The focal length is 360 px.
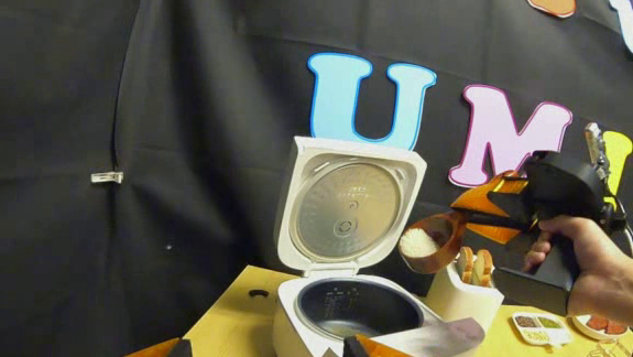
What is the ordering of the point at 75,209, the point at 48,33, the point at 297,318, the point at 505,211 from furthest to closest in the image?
the point at 75,209 → the point at 48,33 → the point at 297,318 → the point at 505,211

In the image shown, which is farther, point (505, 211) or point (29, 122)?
point (29, 122)

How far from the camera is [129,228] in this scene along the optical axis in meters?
0.85

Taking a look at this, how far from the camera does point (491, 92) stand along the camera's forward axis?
84.1 cm

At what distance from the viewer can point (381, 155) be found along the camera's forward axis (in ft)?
1.69

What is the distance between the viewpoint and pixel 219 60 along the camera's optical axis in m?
0.82

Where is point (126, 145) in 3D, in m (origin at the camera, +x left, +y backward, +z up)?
(0.494, -0.819, 0.100)

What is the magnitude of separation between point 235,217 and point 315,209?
427 mm

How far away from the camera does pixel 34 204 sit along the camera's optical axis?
0.56 metres

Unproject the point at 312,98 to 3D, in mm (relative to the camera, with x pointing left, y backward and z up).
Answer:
(7, -850, 223)

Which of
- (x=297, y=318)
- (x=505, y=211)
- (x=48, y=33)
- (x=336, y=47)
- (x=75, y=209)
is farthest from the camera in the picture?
(x=336, y=47)

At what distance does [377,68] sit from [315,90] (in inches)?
6.68

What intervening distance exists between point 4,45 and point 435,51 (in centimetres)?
98.1

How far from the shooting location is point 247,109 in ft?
2.79

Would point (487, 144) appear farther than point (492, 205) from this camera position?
Yes

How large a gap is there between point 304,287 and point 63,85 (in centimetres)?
68.5

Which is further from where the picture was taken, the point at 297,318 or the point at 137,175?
the point at 137,175

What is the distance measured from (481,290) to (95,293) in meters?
0.93

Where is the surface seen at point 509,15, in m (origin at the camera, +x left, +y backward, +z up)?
(-0.573, -0.801, 0.519)

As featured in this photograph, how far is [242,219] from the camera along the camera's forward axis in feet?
2.94

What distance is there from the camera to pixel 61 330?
63.5cm

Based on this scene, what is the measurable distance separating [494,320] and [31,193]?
1.12 m

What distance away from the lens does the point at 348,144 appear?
503 millimetres
